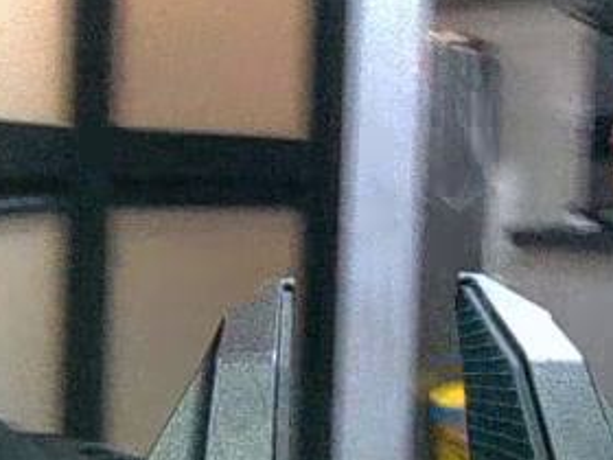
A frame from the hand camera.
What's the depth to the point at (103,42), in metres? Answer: 0.895
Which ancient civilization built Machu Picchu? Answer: The Inca
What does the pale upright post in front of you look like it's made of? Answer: Metal, by the look of it
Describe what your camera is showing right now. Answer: Two gripper fingers point forward at a blurry pale vertical post, with tan panels in a dark grid frame on the left and a blurred grey area with a bit of yellow on the right.
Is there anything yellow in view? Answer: Yes, low down on the right.
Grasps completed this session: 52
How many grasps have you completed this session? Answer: I've completed 52 grasps this session.
